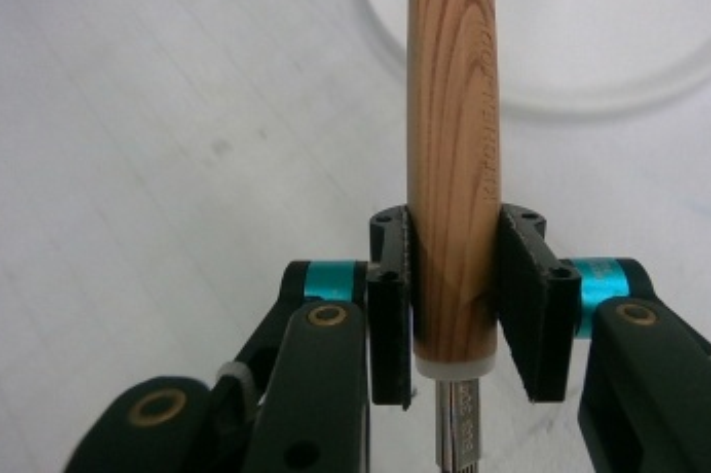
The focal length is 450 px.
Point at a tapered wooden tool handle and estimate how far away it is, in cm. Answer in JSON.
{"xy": [453, 163], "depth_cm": 9.3}
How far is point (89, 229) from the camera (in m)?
0.206
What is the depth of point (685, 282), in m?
0.175
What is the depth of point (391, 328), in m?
0.077
